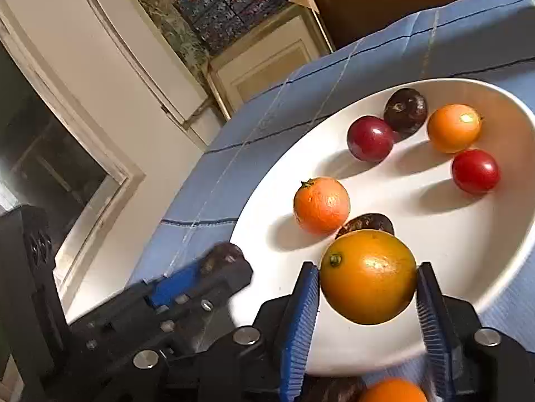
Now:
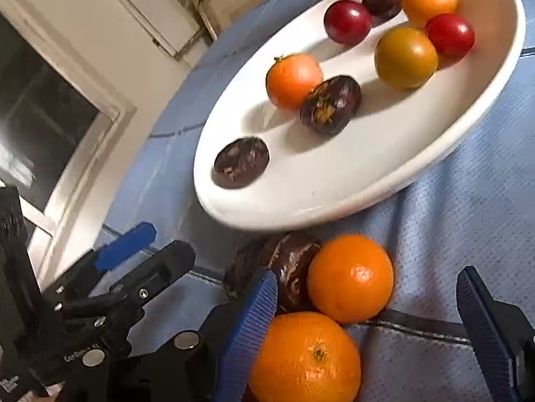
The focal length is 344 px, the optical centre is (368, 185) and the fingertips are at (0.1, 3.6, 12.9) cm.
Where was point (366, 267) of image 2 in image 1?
out of view
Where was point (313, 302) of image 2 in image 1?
out of view
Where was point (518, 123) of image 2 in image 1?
out of view
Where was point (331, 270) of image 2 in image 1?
out of view
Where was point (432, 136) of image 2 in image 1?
[464, 286]
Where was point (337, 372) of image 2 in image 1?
out of view
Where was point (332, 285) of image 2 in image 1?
out of view
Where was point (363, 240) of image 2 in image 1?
[404, 383]
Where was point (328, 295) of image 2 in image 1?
out of view
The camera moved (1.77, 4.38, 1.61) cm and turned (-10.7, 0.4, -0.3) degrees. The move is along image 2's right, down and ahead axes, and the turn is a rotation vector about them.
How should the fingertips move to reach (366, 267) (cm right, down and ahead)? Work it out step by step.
Match in image 1: out of view, so can't triangulate
Estimated depth ≈ 13.0 cm
Right of the camera = (x - centre x) × depth / focal length = (366 - 368) × 13.0 / 344 = -0.1 cm
Down from the camera = (y - centre y) × depth / focal length = (267 - 185) × 13.0 / 344 = 3.1 cm
From the fingertips = (right, down, depth) - fingertips = (-0.1, 3.1, 13.0) - (0.1, 3.6, 12.9) = (-0.2, -0.5, 0.1) cm
Between the fingers? yes
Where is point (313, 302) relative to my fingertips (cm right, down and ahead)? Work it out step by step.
Match in image 1: out of view, so can't triangulate
Estimated depth ≈ 13.5 cm
Right of the camera ≈ -2.2 cm
Down from the camera ≈ 4.8 cm
From the fingertips = (right, down, depth) - fingertips = (-2.2, 4.8, 13.5) - (0.1, 3.6, 12.9) = (-2.3, 1.2, 0.6) cm
Between the fingers? maybe
